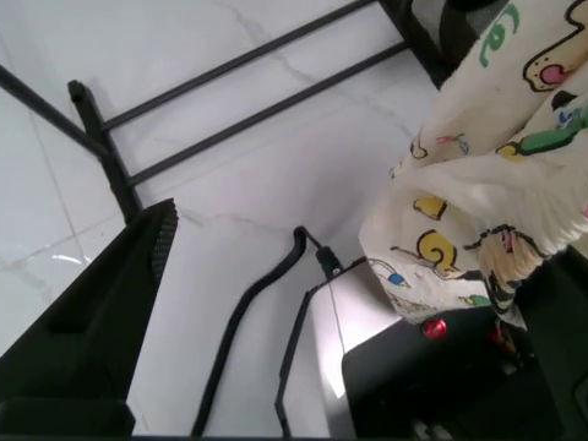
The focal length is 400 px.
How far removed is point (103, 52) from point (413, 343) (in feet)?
2.92

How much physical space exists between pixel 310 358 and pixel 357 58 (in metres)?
0.67

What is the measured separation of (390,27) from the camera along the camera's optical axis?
0.91 meters

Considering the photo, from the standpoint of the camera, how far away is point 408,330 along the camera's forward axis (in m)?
0.51

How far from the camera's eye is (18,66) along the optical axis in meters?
0.90

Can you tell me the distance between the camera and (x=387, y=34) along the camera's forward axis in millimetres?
900

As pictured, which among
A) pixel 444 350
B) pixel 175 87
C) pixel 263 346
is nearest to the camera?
pixel 444 350

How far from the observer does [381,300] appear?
1.698 feet

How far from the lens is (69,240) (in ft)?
2.63

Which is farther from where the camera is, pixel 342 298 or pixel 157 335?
pixel 157 335

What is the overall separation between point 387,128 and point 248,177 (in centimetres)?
31.6

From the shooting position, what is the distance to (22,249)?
79.9 centimetres

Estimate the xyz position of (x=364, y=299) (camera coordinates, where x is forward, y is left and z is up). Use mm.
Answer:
(521, -92, -104)

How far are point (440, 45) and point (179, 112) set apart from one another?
1.932 ft

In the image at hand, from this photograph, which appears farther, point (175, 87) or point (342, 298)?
point (175, 87)

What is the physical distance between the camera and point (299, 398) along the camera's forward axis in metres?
0.50

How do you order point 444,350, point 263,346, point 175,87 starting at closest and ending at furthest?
1. point 444,350
2. point 263,346
3. point 175,87

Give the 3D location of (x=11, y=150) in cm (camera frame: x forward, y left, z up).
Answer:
(85.1, 60.7, 15.2)

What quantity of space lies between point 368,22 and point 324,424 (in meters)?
0.83

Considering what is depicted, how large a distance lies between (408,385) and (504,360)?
0.17 m

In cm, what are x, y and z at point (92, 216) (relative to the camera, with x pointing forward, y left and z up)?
(81.2, 41.2, 0.9)

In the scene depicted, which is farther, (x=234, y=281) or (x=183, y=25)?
(x=183, y=25)

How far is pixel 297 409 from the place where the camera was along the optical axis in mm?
496
